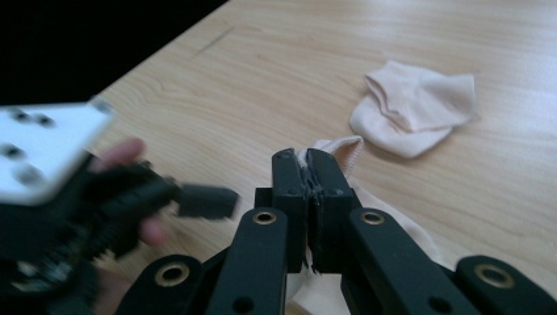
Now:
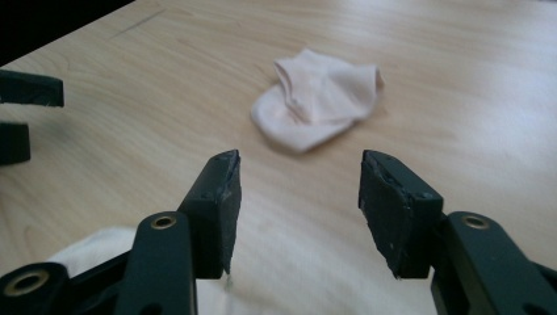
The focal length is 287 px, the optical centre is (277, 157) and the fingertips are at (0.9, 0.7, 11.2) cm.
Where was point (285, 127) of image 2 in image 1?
[391, 137]
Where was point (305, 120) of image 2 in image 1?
[406, 128]
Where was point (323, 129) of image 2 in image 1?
[427, 136]
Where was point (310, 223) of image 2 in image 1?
[432, 220]
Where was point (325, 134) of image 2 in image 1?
[431, 141]
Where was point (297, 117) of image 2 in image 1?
[397, 126]
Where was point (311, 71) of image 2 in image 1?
[403, 82]
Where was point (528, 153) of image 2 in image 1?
out of view
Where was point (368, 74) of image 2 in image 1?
[465, 83]
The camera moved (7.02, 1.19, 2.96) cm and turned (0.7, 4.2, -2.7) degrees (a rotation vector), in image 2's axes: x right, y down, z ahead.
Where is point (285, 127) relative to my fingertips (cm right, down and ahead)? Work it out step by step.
In image 1: (391, 137)
Lens distortion: small
Corrected for the turn = (391, 137) rotated by (-0.7, -4.2, 2.7) degrees = (368, 146)
Disparity in x = 368 − 285 = 83 px
Pixels from centre = 368 − 277 = 91 px
Depth = (focal length × move right − pixels from centre × move ahead) ÷ disparity = (287 × 7.02 − 91 × 2.96) ÷ 83 = (2014.74 − 269.36) ÷ 83 = 1745.38 ÷ 83 = 21.0 cm
Right of the camera = (x − centre x) × depth ÷ focal length = (285 − 277) × 21.0 ÷ 287 = 0.6 cm
Down from the camera = (y − centre y) × depth ÷ focal length = (127 − 157) × 21.0 ÷ 287 = -2.2 cm
From the fingertips = (right, down, depth) − fingertips = (0.6, -2.2, 21.0) − (0.9, 0.7, 11.2) = (-0.3, -2.9, 9.8) cm
If I closed now, would that point be between the fingertips? no
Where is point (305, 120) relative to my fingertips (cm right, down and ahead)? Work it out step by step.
In image 1: (406, 128)
Lens distortion: small
Corrected for the turn = (406, 128) rotated by (-0.7, -4.2, 2.7) degrees = (382, 138)
Disparity in x = 382 − 305 = 77 px
Pixels from centre = 382 − 277 = 105 px
Depth = (focal length × move right − pixels from centre × move ahead) ÷ disparity = (287 × 7.02 − 105 × 2.96) ÷ 77 = (2014.74 − 310.8) ÷ 77 = 1703.94 ÷ 77 = 22.1 cm
Right of the camera = (x − centre x) × depth ÷ focal length = (305 − 277) × 22.1 ÷ 287 = 2.2 cm
Down from the camera = (y − centre y) × depth ÷ focal length = (120 − 157) × 22.1 ÷ 287 = -2.8 cm
From the fingertips = (right, down, depth) − fingertips = (2.2, -2.8, 22.1) − (0.9, 0.7, 11.2) = (1.3, -3.5, 10.9) cm
If I closed now, would that point be between the fingertips? no
